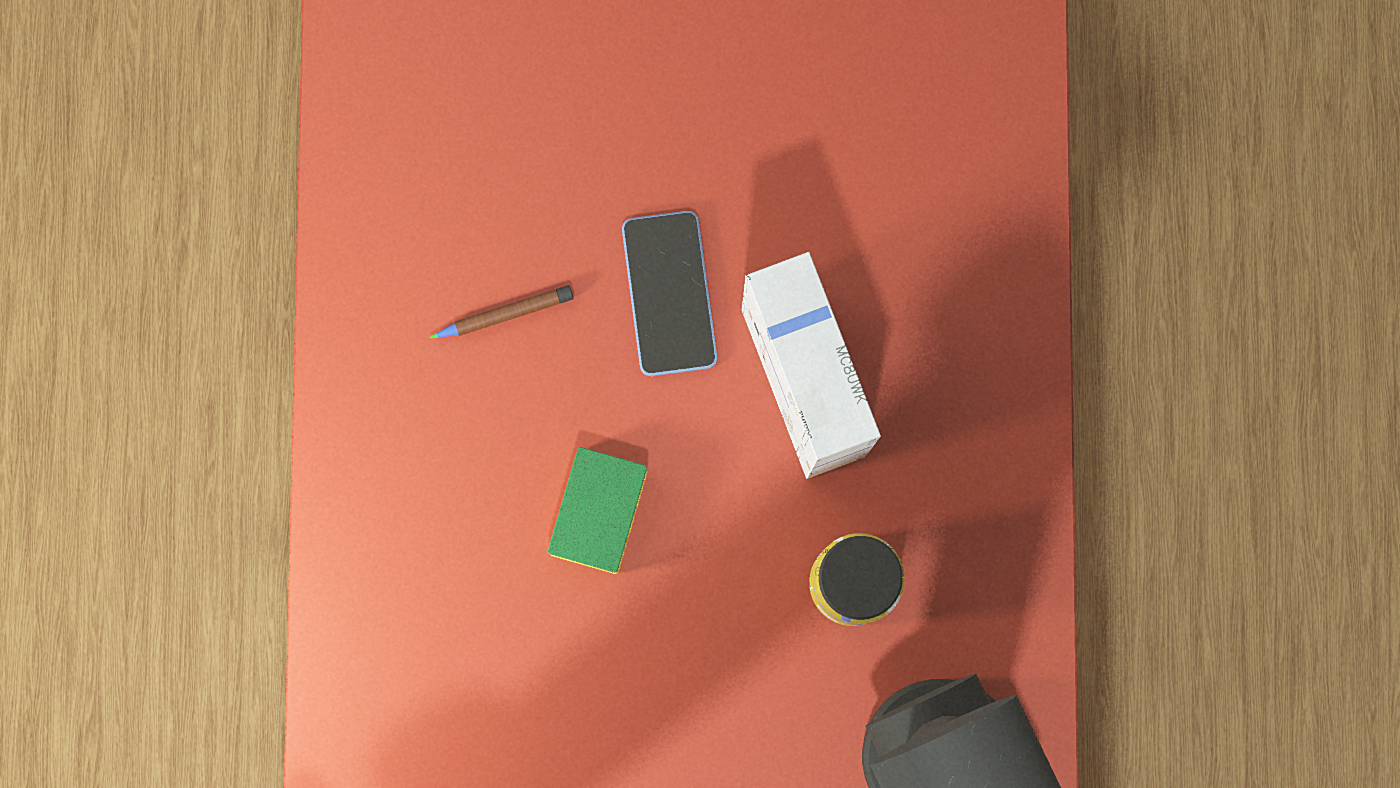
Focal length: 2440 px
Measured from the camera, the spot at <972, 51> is 2.3 meters away.
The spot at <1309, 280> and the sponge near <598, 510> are 1.2 meters apart.
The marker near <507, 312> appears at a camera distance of 2.2 meters.
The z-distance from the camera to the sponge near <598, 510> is 2.2 meters.
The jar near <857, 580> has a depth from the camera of 2.1 meters.
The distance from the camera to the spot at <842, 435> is 2.0 meters.
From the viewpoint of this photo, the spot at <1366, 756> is 2.9 meters away.
